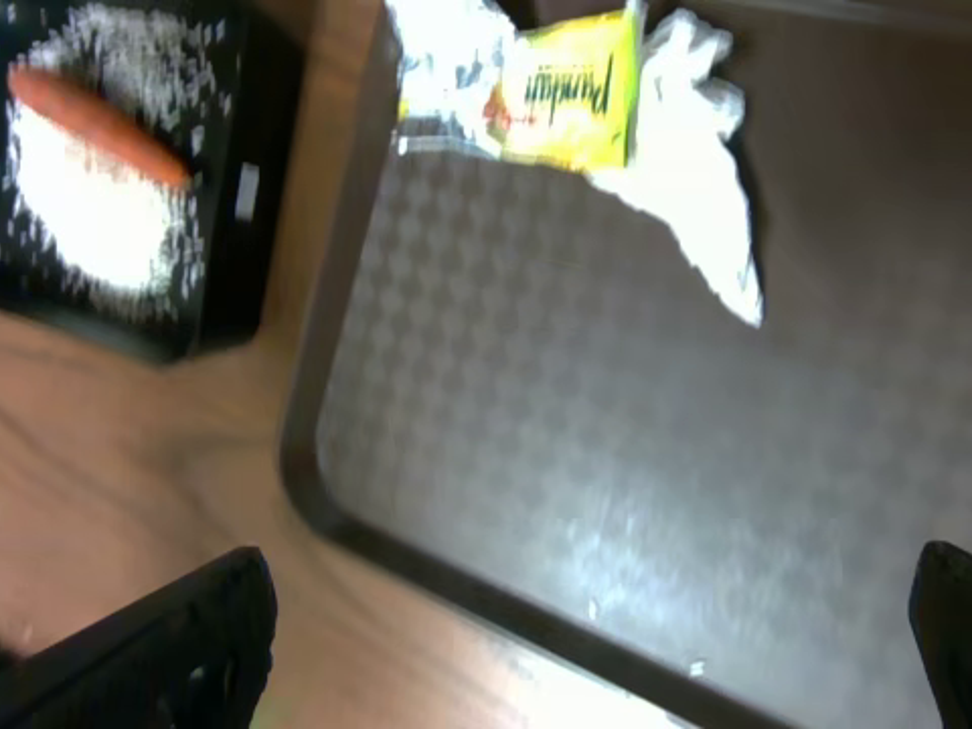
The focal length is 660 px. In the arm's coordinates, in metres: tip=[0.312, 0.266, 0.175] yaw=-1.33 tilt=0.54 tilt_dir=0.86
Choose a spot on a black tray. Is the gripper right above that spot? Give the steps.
Black tray: at (661, 478)
Going straight down, the gripper lands at: (727, 450)
Gap right in the image ≈ -0.027 m
Gap up in the image ≈ -0.013 m
Image right, in the arm's axes = (cos(yaw), sin(yaw)) = (cos(-1.33), sin(-1.33)) = (0.238, -0.971)
Image up, in the arm's axes = (-sin(yaw), cos(yaw)) = (0.971, 0.238)
Move = gap right × image right + gap up × image up = -0.027 × (0.238, -0.971) + (-0.013) × (0.971, 0.238) = (-0.019, 0.023) m
Target = tip + move = (0.312, 0.266) + (-0.019, 0.023) = (0.293, 0.289) m
Length of the move = √((-0.019)² + 0.023²) = 0.030 m
Lined up (within 0.02 m)? 0.030 ≥ 0.02, so no
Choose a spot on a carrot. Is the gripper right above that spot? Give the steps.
Carrot: at (77, 110)
Going straight down, the gripper lands at: (727, 450)
Gap right in the image ≈ -0.339 m
Gap up in the image ≈ 0.172 m
Image right, in the arm's axes = (cos(yaw), sin(yaw)) = (cos(-1.33), sin(-1.33)) = (0.238, -0.971)
Image up, in the arm's axes = (-sin(yaw), cos(yaw)) = (0.971, 0.238)
Move = gap right × image right + gap up × image up = -0.339 × (0.238, -0.971) + 0.172 × (0.971, 0.238) = (0.086, 0.370) m
Target = tip + move = (0.312, 0.266) + (0.086, 0.370) = (0.398, 0.636) m
Length of the move = √(0.086² + 0.370²) = 0.380 m
Lined up (within 0.02 m)? 0.380 ≥ 0.02, so no
